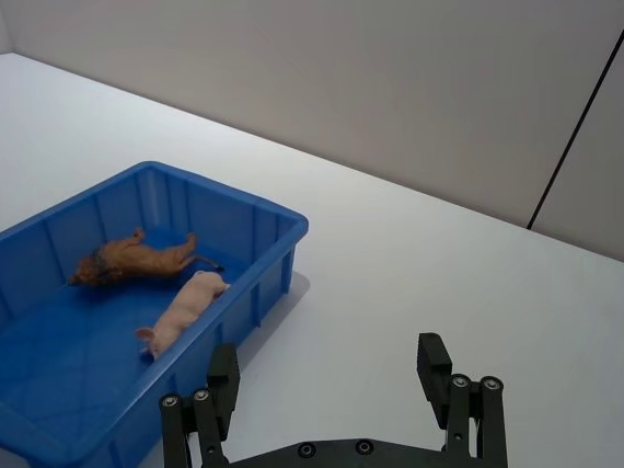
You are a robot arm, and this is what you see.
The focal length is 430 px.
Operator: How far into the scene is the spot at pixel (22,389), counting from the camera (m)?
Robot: 0.289 metres
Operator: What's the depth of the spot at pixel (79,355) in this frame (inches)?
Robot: 12.4 inches
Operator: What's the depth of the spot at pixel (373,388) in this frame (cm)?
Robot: 32.0 centimetres
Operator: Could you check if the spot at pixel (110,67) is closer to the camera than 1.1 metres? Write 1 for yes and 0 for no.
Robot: 1
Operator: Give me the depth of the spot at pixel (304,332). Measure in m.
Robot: 0.356 metres
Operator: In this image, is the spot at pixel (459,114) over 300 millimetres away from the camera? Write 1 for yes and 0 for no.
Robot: 1
